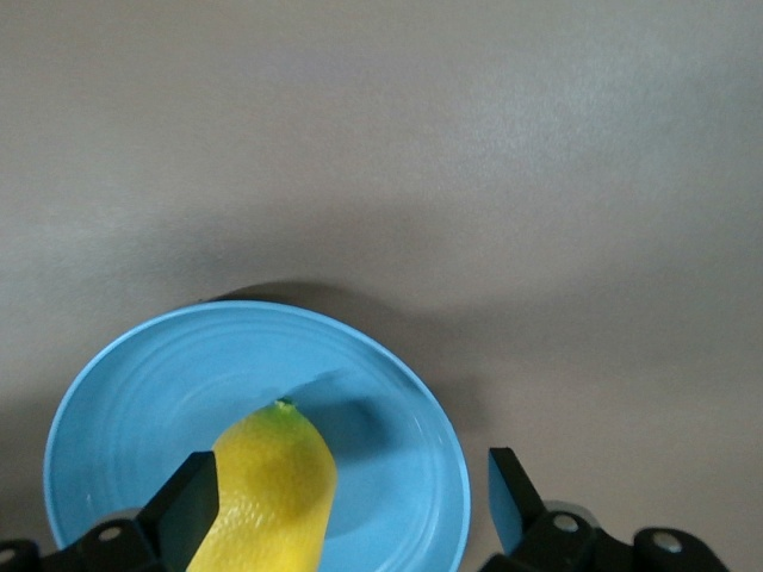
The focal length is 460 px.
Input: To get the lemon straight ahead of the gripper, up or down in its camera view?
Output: down
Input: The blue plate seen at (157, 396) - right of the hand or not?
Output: No
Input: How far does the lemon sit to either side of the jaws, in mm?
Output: left by 31
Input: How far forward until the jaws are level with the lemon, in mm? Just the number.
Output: 16
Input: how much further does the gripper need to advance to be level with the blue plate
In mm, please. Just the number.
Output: 51
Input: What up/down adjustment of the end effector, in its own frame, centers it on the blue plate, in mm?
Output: up by 4
